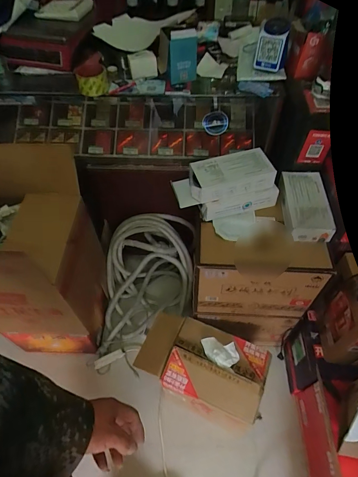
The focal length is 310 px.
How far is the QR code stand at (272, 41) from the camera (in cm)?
91.1
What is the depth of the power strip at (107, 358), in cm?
128.7
